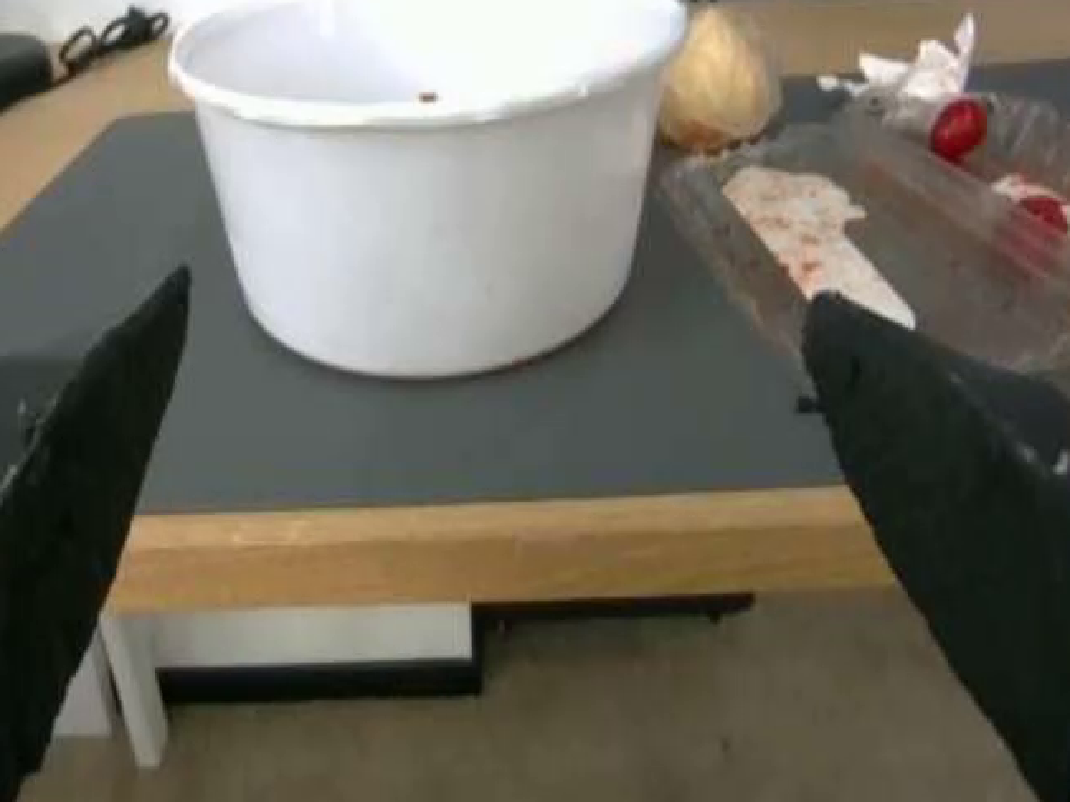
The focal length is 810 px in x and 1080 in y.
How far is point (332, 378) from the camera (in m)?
0.329
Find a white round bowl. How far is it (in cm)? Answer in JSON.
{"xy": [430, 137], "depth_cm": 27.0}
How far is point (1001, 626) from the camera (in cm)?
8.6
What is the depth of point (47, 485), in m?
0.086
